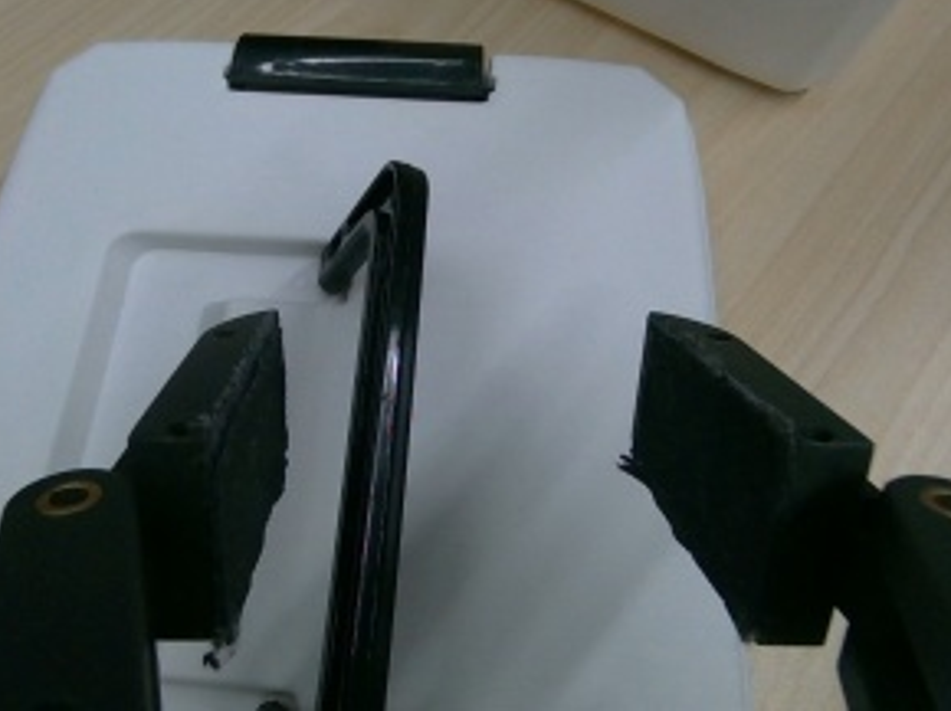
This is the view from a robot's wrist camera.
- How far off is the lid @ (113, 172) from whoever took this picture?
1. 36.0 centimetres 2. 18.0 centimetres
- 2. 18.0 centimetres
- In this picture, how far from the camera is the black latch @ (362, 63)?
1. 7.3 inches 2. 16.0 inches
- 1. 7.3 inches
